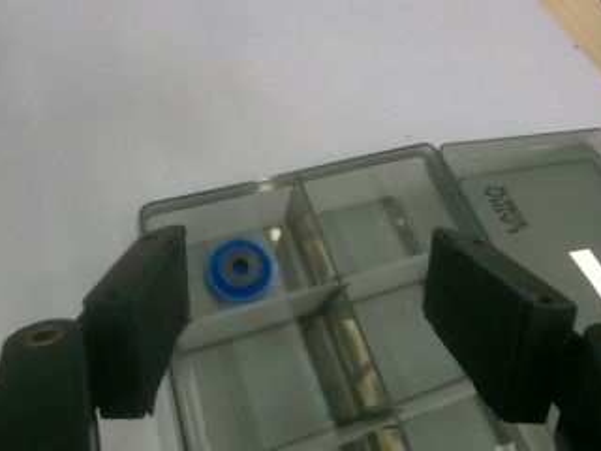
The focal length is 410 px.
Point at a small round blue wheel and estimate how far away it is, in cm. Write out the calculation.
Position in the image: (241, 260)
Endpoints: (207, 270), (273, 270)
Apparent size = 273 - 207 = 66 px
True size ≈ 2.9 cm
Distance from the camera = focal length * true size / apparent size = 410 * 2.9 / 66 = 18.0 cm
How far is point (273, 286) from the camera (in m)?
0.186
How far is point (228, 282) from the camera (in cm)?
18.1
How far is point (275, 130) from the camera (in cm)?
23.1
